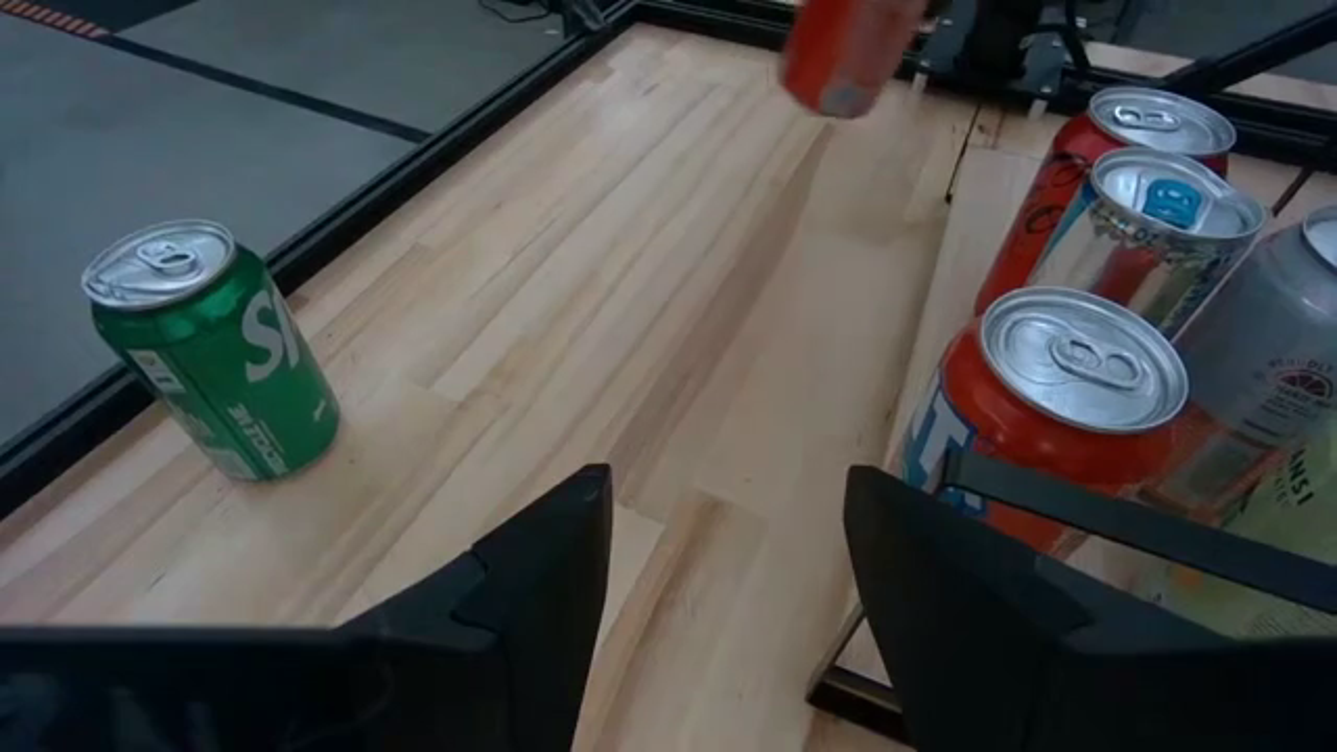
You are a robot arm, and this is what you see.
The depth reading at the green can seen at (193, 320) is 0.267 m.
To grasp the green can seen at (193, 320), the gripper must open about 0.065 m.
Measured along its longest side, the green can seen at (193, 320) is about 0.127 m.
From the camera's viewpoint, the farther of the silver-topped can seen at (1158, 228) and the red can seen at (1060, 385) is the silver-topped can.
